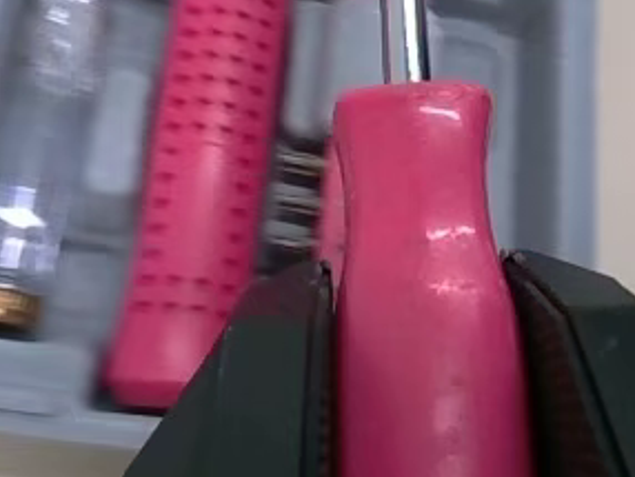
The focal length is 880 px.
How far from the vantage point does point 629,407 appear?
0.065 m

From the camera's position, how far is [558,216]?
0.160 metres

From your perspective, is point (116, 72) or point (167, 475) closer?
point (167, 475)

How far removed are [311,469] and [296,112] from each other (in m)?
0.106

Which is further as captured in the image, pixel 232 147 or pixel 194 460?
pixel 232 147

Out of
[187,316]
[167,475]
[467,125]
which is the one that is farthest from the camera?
[187,316]

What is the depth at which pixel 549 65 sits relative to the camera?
16.9 centimetres

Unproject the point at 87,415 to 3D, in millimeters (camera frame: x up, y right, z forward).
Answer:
(-27, -35, 137)

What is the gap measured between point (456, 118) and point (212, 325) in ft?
0.211

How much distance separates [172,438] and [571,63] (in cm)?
12.8

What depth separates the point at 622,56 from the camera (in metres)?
0.185

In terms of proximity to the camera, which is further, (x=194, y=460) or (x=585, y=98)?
(x=585, y=98)

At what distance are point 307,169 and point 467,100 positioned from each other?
6.8cm

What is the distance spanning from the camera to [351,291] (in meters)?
0.088

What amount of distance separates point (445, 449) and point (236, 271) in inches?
3.05

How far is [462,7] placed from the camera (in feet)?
0.574

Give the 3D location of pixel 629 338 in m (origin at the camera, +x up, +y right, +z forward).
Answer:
(-0.008, 0.026, 0.072)

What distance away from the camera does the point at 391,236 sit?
0.089 m

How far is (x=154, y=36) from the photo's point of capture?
16.3cm

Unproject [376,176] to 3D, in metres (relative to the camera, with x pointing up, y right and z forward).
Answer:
(0.007, 0.006, 0.093)

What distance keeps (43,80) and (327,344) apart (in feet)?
0.310

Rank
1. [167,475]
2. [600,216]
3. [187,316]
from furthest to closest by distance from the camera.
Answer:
[600,216], [187,316], [167,475]

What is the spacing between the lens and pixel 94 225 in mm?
152
